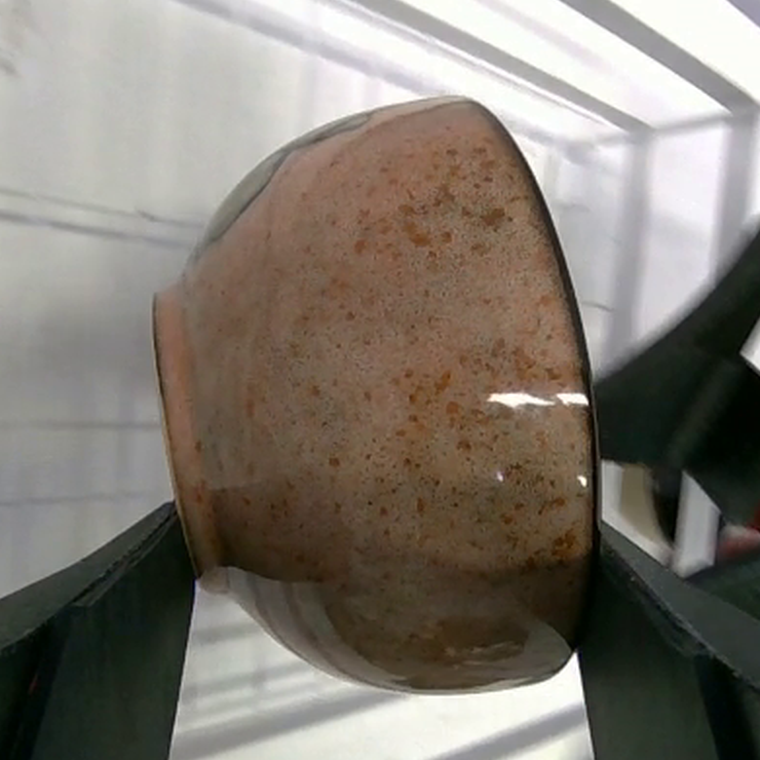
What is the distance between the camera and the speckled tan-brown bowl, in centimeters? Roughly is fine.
11

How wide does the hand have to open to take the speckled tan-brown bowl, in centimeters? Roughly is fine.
7

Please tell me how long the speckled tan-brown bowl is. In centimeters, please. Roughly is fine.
10

